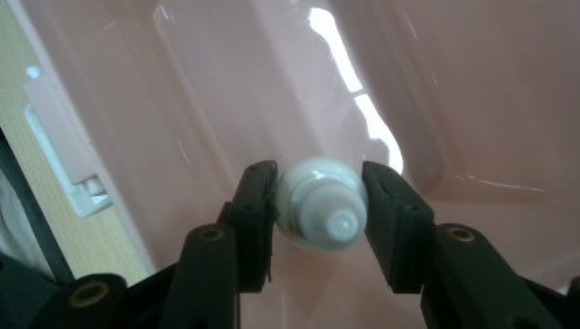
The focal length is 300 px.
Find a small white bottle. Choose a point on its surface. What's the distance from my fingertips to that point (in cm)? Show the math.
Where the fingertips would meet: at (312, 187), depth: about 11.2 cm
Small white bottle: at (320, 200), depth: about 8.0 cm
Ahead = object depth - fingertip depth = 8.0 - 11.2 = -3.2 cm
Right of the fingertips: about 0.0 cm
Down from the fingertips: about 0.1 cm
Straight-line distance = sqrt(ahead^2 + right^2 + down^2) = sqrt((-3.2)^2 + 0.0^2 + 0.1^2) = 3.2 cm
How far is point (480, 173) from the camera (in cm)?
20.5
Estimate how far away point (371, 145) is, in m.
0.211
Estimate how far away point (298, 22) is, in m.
0.205
